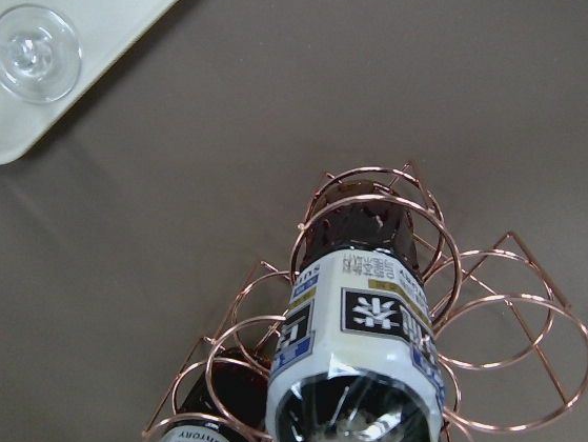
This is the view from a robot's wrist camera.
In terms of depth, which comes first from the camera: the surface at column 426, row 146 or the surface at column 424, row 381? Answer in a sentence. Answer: In this photo, of the surface at column 426, row 146 and the surface at column 424, row 381, the one closer to the camera is the surface at column 424, row 381.
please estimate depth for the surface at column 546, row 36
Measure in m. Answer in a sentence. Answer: The picture puts the surface at column 546, row 36 at a depth of 0.340m.
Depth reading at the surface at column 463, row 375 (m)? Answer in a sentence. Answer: The surface at column 463, row 375 appears at a camera distance of 0.411m.
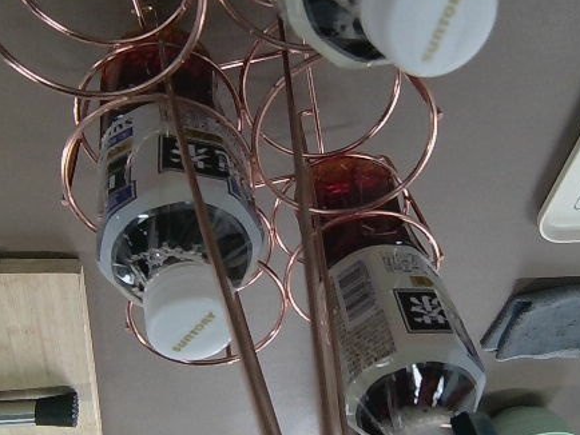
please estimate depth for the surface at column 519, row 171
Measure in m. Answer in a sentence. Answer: The picture puts the surface at column 519, row 171 at a depth of 0.496m.
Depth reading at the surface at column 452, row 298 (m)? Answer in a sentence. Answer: The surface at column 452, row 298 appears at a camera distance of 0.605m.
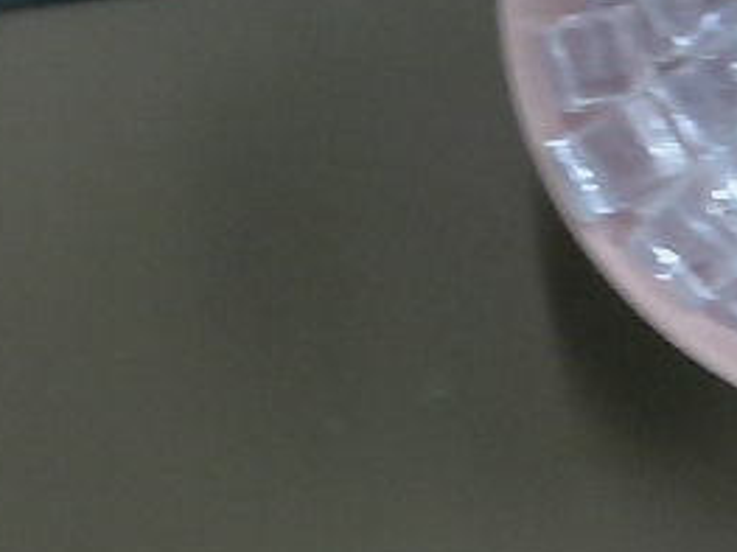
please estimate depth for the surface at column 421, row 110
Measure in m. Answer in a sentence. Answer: The picture puts the surface at column 421, row 110 at a depth of 0.386m.
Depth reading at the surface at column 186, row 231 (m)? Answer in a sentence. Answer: The surface at column 186, row 231 appears at a camera distance of 0.409m.
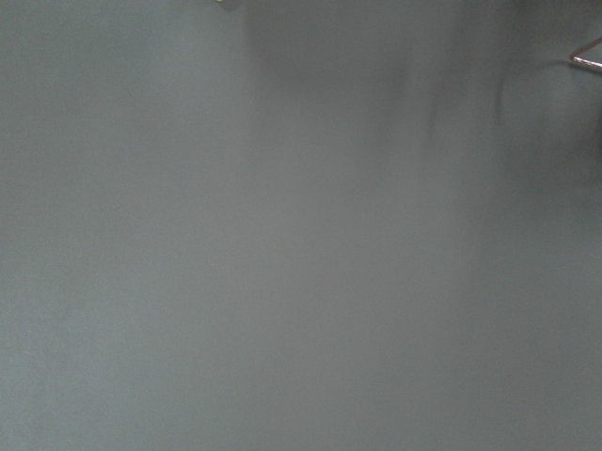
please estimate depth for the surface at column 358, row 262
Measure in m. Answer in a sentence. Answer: The picture puts the surface at column 358, row 262 at a depth of 0.337m.
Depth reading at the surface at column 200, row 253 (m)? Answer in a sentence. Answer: The surface at column 200, row 253 appears at a camera distance of 0.333m.
